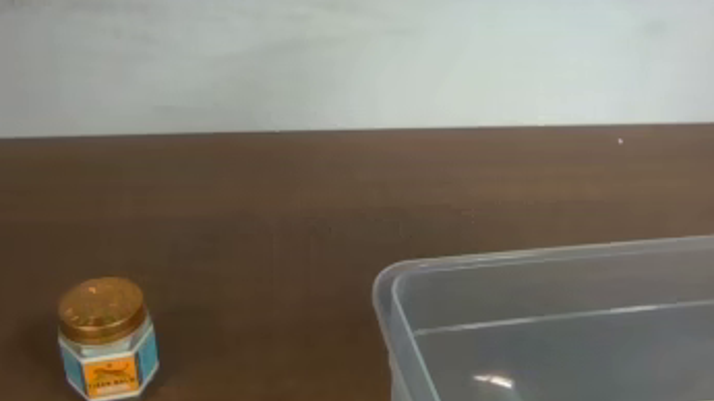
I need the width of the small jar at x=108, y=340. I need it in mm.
about 42 mm
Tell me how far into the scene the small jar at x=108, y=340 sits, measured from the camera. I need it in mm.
about 305 mm
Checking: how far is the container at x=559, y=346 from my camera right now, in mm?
about 296 mm
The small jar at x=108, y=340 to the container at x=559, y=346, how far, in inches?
about 8.0 in
